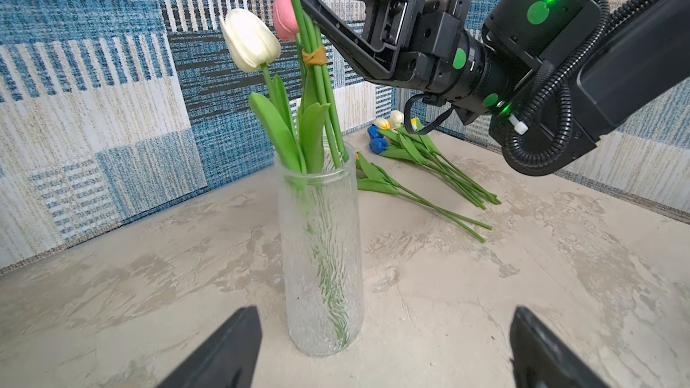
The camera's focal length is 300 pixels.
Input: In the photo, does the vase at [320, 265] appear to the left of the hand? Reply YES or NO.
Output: YES
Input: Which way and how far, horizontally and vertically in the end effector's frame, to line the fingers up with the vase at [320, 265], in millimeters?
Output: left: 51 / down: 109
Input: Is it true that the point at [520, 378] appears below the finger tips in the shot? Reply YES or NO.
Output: YES
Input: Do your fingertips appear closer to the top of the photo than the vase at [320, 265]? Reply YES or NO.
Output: NO
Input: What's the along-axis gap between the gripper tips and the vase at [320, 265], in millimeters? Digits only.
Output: 129
